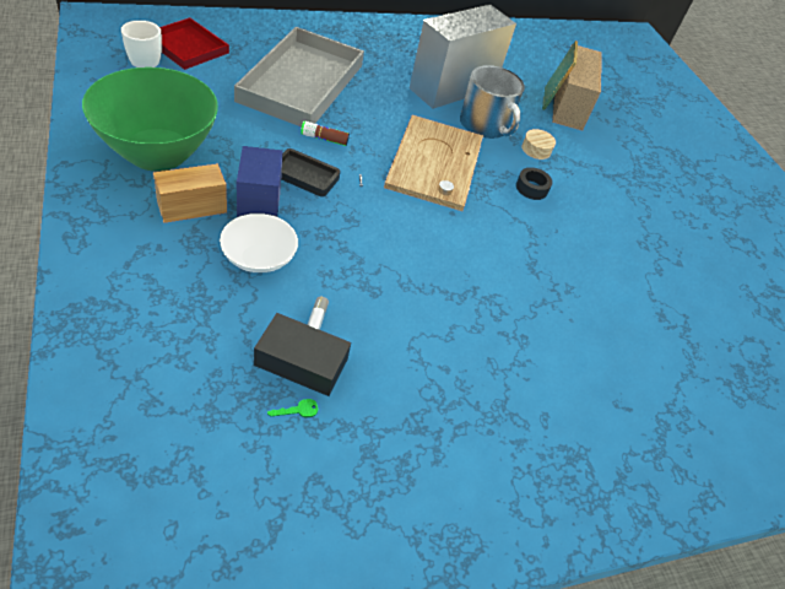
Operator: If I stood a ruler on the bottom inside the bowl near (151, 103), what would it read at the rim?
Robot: 6.8cm.
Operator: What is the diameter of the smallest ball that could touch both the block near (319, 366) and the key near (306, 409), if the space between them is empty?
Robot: 1.2cm.
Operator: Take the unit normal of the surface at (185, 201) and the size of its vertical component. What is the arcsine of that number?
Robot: 0°.
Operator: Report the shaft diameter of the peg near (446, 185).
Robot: 1.9cm.
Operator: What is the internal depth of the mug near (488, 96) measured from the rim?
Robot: 6.6cm.
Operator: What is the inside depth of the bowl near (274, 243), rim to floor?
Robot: 2.7cm.
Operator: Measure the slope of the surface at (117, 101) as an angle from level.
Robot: 62°.
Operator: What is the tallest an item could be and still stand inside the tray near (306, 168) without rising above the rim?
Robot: 0.8cm.
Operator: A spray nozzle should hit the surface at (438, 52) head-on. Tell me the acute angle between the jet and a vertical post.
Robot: 90°.
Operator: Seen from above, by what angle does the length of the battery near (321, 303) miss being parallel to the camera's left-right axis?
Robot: 79°.
